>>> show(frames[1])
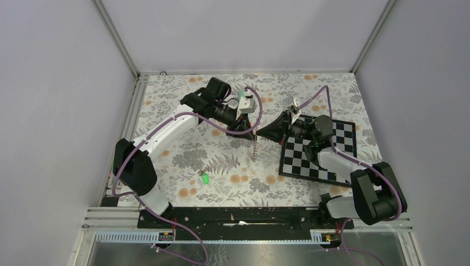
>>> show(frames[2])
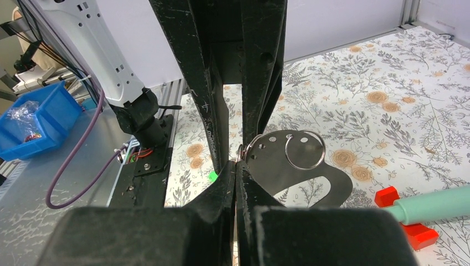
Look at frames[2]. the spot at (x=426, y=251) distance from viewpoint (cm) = 28.8
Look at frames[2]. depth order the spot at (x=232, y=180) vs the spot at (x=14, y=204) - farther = spot at (x=14, y=204)
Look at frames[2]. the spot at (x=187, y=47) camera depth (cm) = 13.3
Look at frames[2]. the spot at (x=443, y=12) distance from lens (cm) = 62.2
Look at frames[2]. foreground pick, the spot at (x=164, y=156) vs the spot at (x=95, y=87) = spot at (x=164, y=156)
